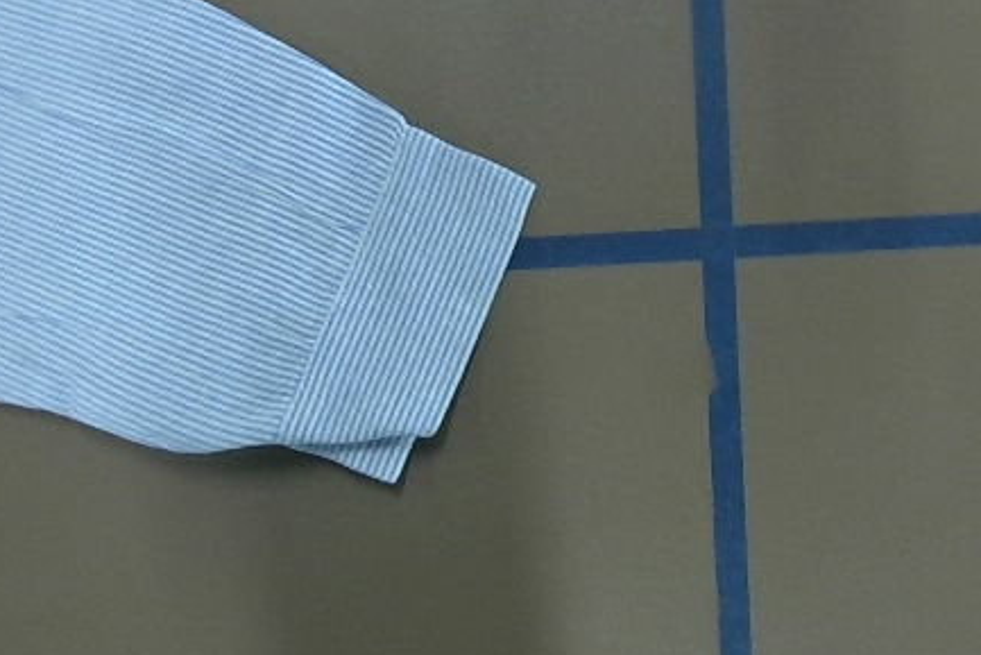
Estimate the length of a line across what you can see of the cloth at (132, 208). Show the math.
True size ≈ 13.5 cm
Opposite edges: (60, 413), (205, 3)
Size in pixels = sqrt((205 - 60)^2 + (413 - 3)^2) = 435 px
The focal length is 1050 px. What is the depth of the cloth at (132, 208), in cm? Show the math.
Distance = focal length * true size / size in pixels = 1050 * 13.5 / 435 = 32.6 cm
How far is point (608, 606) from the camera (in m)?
0.323
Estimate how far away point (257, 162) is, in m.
0.325
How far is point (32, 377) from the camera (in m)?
0.327
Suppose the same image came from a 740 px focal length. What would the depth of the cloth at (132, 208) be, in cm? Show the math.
Distance = focal length * true size / size in pixels = 740 * 13.5 / 435 = 23.0 cm
